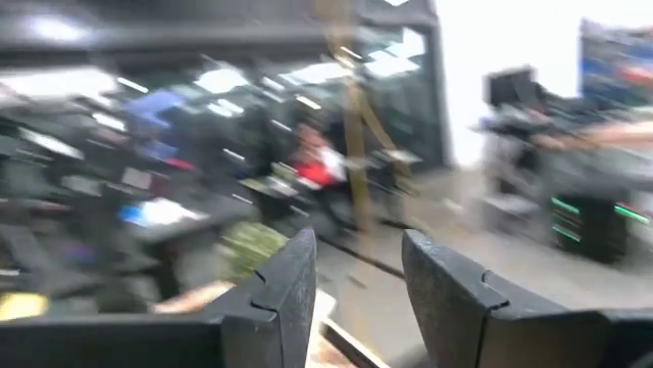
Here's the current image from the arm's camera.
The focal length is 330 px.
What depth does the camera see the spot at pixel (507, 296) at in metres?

0.06

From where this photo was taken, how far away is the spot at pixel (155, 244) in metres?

1.21

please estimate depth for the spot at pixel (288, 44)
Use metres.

3.80

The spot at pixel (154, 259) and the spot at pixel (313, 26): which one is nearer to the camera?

spot at pixel (154, 259)

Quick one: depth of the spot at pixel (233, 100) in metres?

3.72

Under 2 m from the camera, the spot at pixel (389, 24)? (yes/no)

No.

